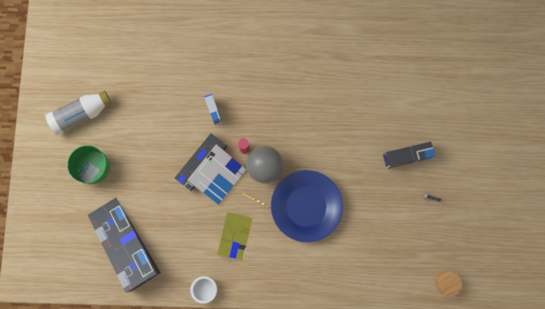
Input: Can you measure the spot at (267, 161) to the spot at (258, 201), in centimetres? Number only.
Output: 10
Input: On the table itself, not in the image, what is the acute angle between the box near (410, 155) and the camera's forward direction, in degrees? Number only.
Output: 75
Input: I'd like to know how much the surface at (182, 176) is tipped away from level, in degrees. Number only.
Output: 0
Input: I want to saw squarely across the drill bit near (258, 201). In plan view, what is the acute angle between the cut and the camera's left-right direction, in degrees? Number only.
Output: 64
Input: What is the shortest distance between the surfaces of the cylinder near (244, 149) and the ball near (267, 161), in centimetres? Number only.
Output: 1
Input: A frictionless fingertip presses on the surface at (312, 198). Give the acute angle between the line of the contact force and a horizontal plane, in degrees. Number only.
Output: 90
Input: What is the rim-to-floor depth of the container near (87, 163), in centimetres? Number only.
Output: 4
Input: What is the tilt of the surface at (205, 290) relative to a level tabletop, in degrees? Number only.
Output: 0
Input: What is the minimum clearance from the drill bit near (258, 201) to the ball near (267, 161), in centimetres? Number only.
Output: 4
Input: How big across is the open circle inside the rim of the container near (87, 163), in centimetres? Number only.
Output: 7
